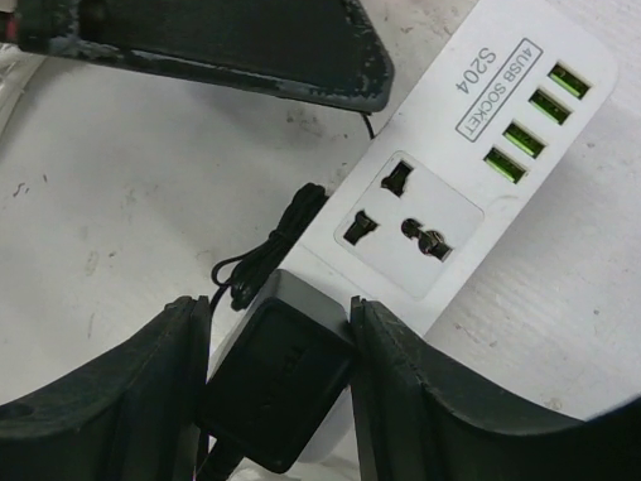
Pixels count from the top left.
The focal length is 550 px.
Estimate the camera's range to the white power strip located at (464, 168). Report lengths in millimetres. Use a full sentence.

The depth of the white power strip located at (464, 168) is 166mm.

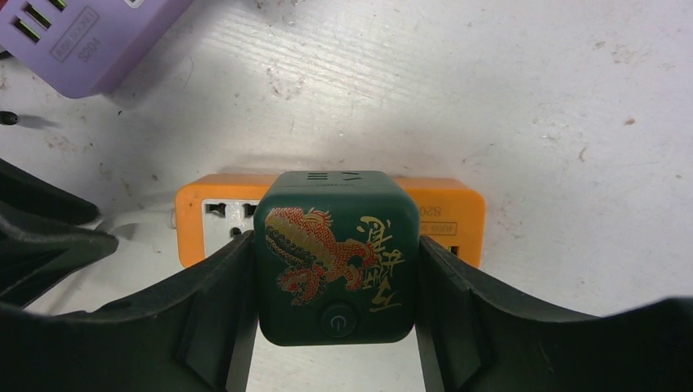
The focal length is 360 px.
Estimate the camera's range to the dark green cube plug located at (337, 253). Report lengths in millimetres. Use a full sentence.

The depth of the dark green cube plug located at (337, 253) is 114mm.

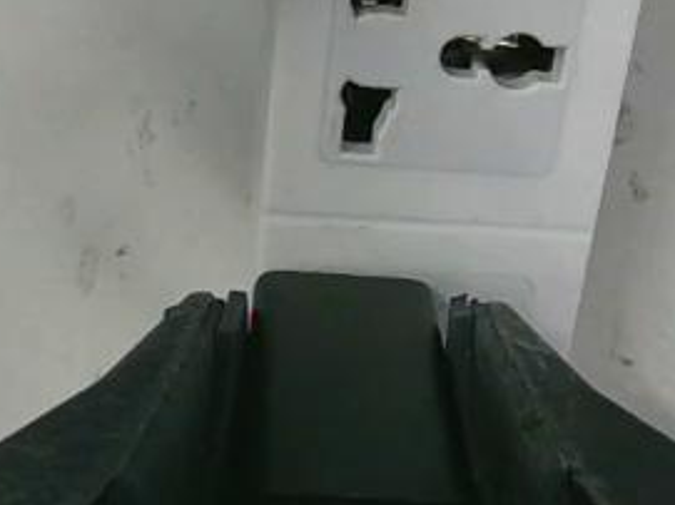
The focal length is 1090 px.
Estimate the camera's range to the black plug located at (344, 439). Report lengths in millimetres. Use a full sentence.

The depth of the black plug located at (344, 439) is 121mm.

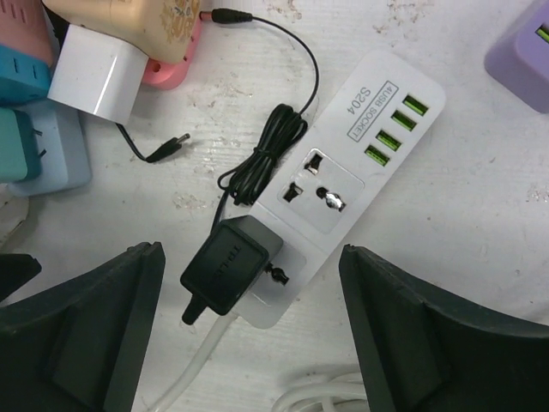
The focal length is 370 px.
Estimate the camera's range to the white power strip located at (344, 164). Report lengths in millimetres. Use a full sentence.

The depth of the white power strip located at (344, 164) is 195mm.

